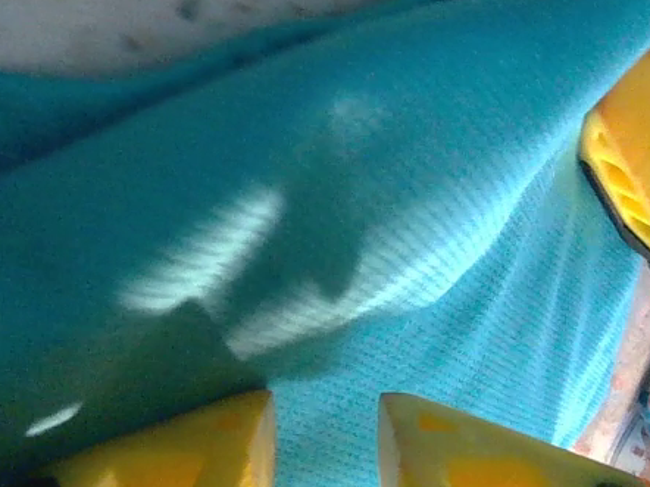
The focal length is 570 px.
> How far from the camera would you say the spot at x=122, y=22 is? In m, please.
0.061
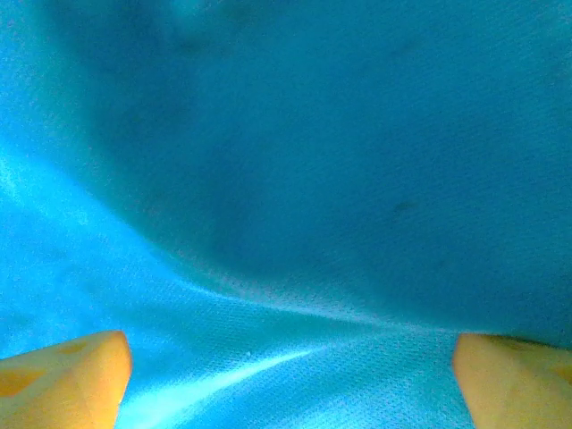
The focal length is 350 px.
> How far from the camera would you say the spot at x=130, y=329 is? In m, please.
0.132
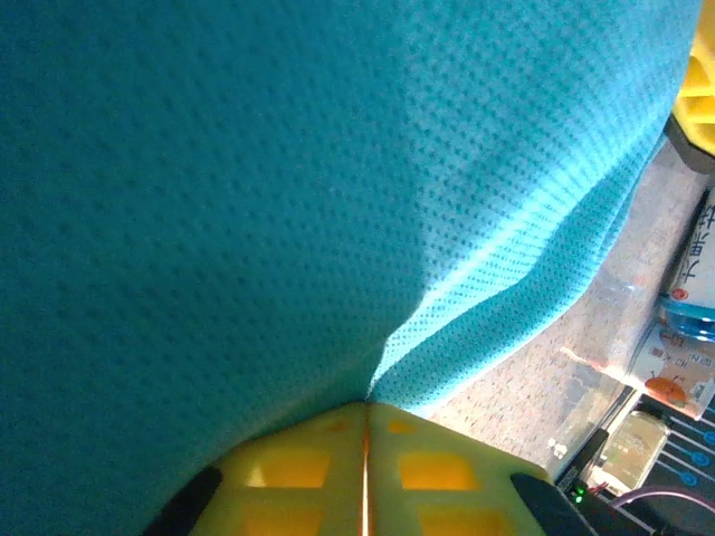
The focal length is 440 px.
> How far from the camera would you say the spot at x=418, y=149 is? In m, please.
0.066
